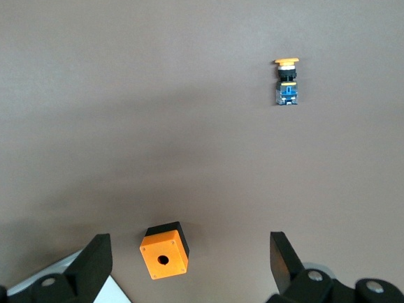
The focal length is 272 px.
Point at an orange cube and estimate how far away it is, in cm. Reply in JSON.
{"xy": [165, 252], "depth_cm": 51.1}
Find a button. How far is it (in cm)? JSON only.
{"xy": [287, 83], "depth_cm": 45.3}
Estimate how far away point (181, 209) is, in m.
0.556
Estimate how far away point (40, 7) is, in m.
0.465
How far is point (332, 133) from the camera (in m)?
0.503
